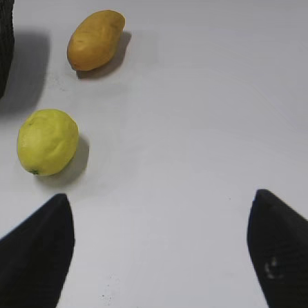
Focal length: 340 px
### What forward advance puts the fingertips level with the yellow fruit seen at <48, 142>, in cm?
24.9 cm along the approach axis.

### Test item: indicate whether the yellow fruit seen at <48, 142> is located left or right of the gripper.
Pretty sure it's left.

